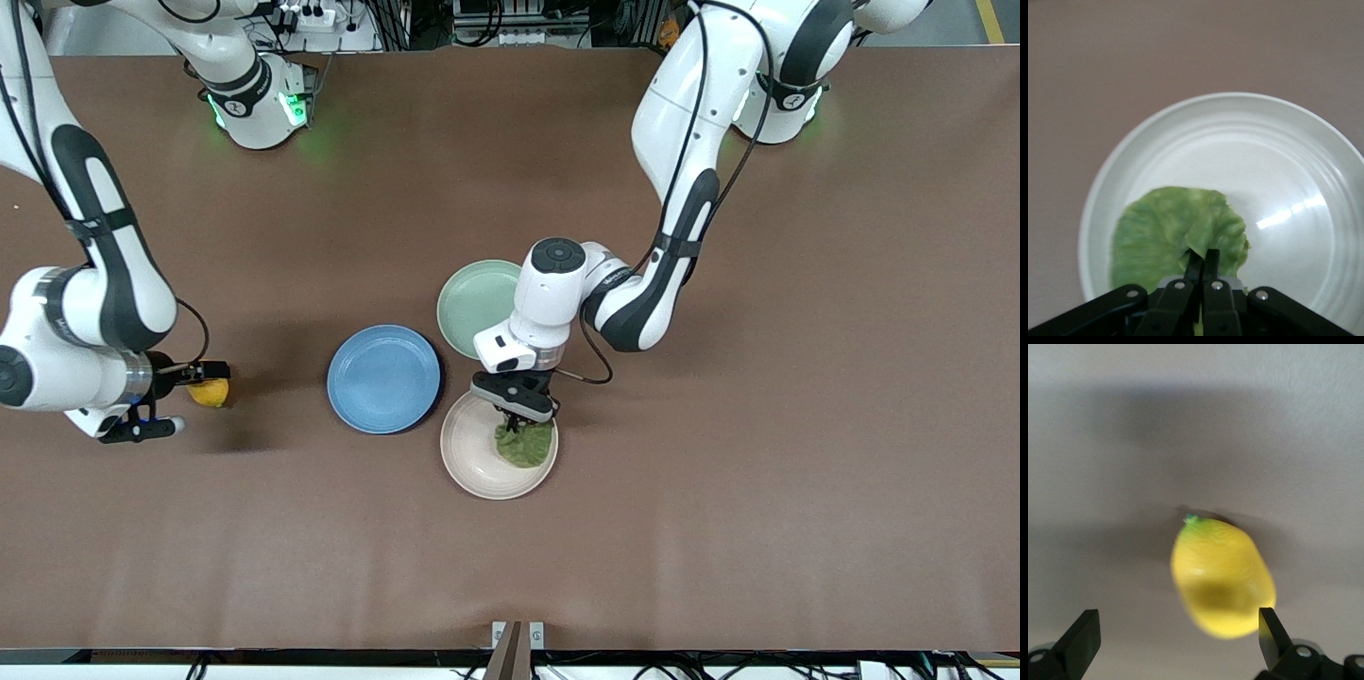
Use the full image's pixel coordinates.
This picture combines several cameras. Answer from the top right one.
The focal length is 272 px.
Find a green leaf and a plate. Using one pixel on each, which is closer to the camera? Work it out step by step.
Green leaf: at (1163, 231), depth ≈ 16.0 cm
Plate: at (1310, 182), depth ≈ 20.1 cm
Comparison: 16.0 < 20.1
Closer to the camera: green leaf
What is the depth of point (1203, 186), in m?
0.20
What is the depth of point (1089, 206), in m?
0.18
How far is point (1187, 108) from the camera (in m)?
0.21
